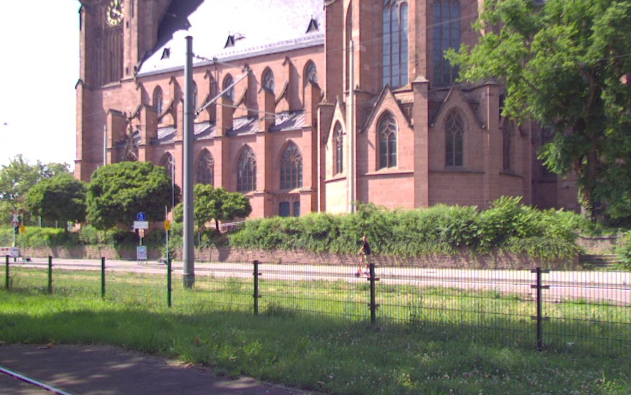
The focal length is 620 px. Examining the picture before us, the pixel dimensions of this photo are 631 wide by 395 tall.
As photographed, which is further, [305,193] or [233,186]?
[233,186]

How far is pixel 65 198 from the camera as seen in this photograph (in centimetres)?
5693

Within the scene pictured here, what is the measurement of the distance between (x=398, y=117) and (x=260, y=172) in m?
19.8

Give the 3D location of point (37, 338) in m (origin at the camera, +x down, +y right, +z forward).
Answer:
(1.98, -4.03, 8.80)

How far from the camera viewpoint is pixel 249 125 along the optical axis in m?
64.5

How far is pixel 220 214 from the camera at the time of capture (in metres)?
43.9

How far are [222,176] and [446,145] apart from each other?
25982 millimetres

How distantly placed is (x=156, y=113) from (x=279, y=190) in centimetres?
1834

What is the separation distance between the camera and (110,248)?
52705 millimetres

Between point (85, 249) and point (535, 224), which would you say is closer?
point (535, 224)

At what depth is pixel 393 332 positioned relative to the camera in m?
9.44

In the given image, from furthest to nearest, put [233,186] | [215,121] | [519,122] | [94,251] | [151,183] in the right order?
[215,121]
[233,186]
[94,251]
[151,183]
[519,122]

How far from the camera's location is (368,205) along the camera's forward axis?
141ft

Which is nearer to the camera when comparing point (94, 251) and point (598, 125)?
point (598, 125)

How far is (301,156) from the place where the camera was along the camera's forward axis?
191 ft

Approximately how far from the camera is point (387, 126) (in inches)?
1690

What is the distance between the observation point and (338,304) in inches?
586

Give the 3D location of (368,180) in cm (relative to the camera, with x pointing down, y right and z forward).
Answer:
(-113, 361, 4310)

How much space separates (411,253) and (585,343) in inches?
990

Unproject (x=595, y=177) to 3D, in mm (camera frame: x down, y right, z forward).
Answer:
(-1048, 15719, 35547)

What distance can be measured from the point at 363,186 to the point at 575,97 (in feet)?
49.0

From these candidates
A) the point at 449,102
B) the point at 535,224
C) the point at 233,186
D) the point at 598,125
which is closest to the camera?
the point at 535,224

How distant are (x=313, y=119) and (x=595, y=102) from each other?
28.1 metres
